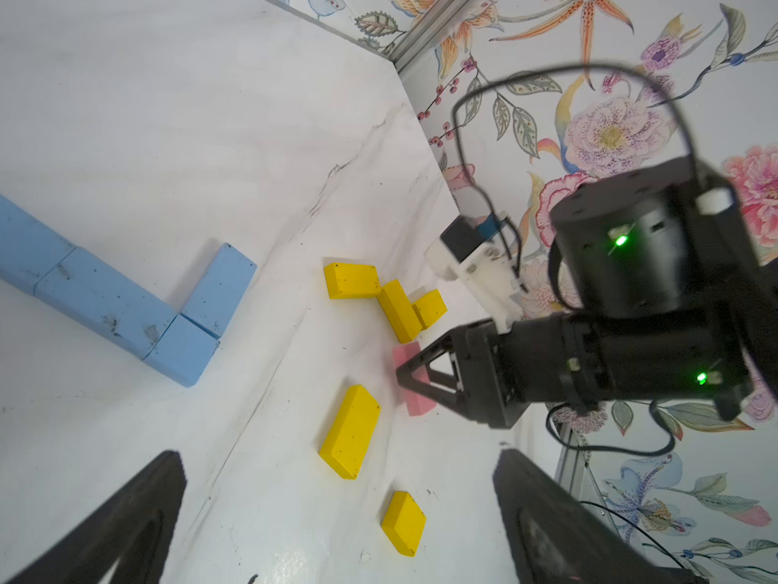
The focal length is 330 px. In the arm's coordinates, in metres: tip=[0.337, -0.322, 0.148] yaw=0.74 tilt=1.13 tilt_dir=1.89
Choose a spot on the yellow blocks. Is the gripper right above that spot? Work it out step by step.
Yellow blocks: pixel (349, 430)
Spot straight below the gripper: (187, 474)
Error right in the image ≈ 0.110 m
Error up in the image ≈ 0.028 m
Image right, in the arm's axes = (cos(yaw), sin(yaw)) = (cos(0.74), sin(0.74)) = (0.738, 0.674)
Image up, in the arm's axes = (-sin(yaw), cos(yaw)) = (-0.674, 0.738)
Move = error right × image right + error up × image up = 0.110 × (0.738, 0.674) + 0.028 × (-0.674, 0.738) = (0.062, 0.095) m
Goal = tip + move = (0.337, -0.322) + (0.062, 0.095) = (0.399, -0.227) m
Length of the move = √(0.062² + 0.095²) = 0.113 m
Lined up (within 0.02 m)? 0.113 ≥ 0.02, so no
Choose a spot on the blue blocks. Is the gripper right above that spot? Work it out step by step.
Blue blocks: pixel (41, 268)
Spot straight below the gripper: (187, 474)
Error right in the image ≈ -0.094 m
Error up in the image ≈ 0.083 m
Image right, in the arm's axes = (cos(yaw), sin(yaw)) = (cos(0.74), sin(0.74)) = (0.738, 0.674)
Image up, in the arm's axes = (-sin(yaw), cos(yaw)) = (-0.674, 0.738)
Move = error right × image right + error up × image up = -0.094 × (0.738, 0.674) + 0.083 × (-0.674, 0.738) = (-0.125, -0.002) m
Goal = tip + move = (0.337, -0.322) + (-0.125, -0.002) = (0.212, -0.324) m
Length of the move = √((-0.125)² + (-0.002)²) = 0.125 m
Lined up (within 0.02 m)? 0.125 ≥ 0.02, so no
